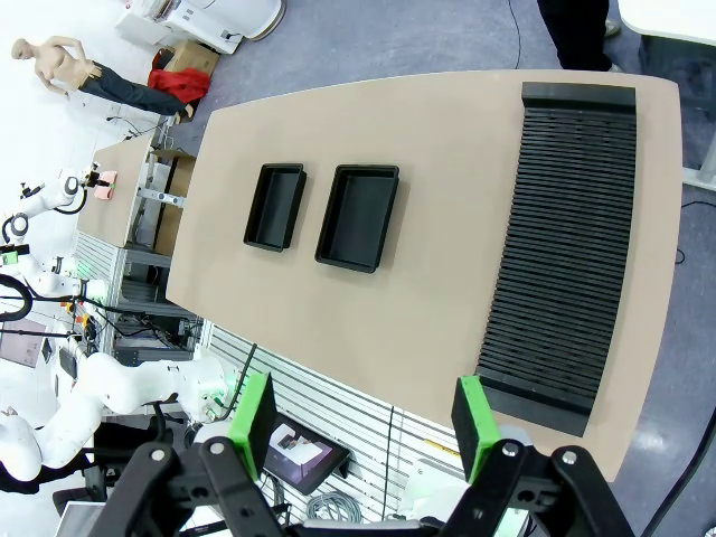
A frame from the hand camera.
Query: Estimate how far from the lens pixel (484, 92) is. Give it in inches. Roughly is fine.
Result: 24 inches.
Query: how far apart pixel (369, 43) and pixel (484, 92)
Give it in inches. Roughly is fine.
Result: 65 inches.
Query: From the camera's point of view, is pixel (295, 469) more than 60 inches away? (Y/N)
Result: N.
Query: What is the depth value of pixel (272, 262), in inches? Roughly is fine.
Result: 34 inches.
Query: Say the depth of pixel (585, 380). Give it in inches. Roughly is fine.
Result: 18 inches.
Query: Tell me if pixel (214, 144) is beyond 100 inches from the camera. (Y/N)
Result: N.
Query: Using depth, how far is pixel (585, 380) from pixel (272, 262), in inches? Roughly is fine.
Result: 26 inches.
